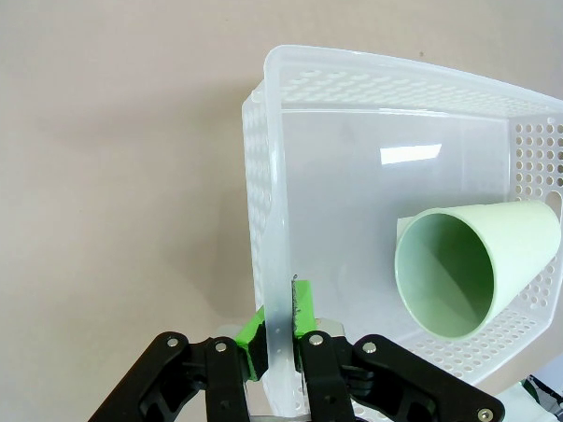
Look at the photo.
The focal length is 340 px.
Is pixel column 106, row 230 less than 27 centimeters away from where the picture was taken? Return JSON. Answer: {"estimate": true}
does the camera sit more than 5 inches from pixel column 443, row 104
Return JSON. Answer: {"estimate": true}
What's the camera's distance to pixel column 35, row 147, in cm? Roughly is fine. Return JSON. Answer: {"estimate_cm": 20}
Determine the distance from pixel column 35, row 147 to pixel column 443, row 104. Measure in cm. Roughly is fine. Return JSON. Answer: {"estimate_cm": 30}
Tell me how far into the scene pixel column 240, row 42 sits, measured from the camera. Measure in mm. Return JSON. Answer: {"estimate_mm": 213}
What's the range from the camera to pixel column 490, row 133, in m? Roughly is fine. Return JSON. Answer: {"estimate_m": 0.26}
